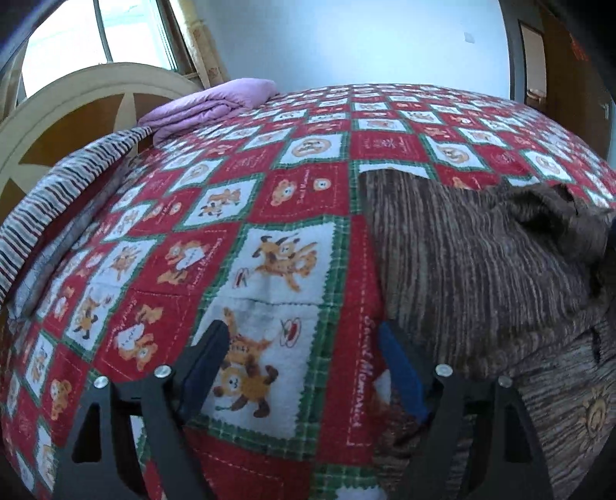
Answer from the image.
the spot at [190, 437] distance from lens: 8.6 cm.
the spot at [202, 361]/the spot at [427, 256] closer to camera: The spot at [202, 361].
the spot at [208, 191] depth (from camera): 27.3 cm.
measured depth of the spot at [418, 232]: 13.8 cm.
